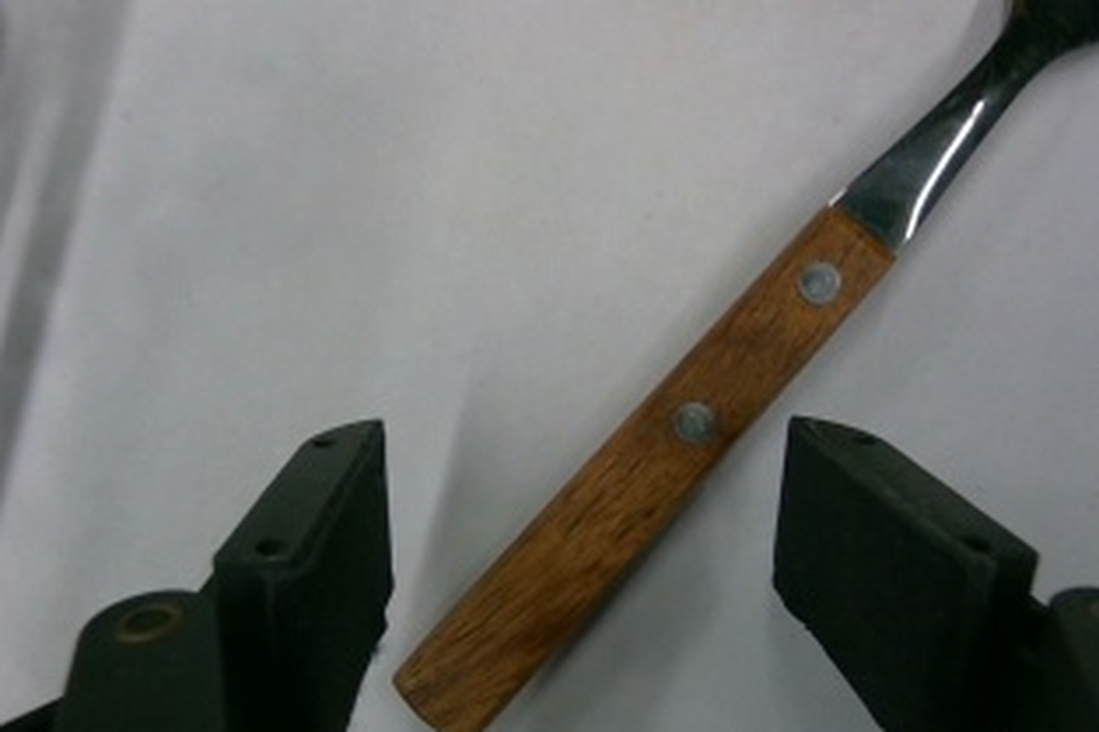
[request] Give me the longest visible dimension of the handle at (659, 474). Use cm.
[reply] 9.8
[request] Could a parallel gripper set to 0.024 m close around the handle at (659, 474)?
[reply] Yes
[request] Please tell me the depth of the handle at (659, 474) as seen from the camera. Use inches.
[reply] 4.4
